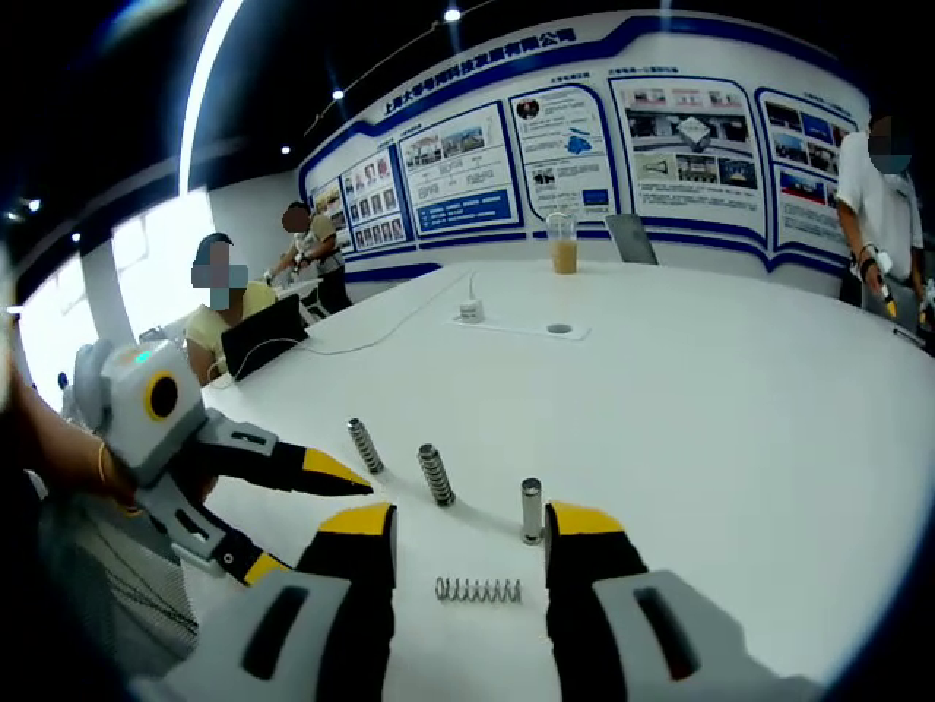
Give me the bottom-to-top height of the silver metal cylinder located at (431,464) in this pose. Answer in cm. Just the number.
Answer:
5.7
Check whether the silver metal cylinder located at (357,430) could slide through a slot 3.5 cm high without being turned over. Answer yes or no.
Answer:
No.
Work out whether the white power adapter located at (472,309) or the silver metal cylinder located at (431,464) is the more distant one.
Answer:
white power adapter
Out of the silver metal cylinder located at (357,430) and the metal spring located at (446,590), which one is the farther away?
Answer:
silver metal cylinder
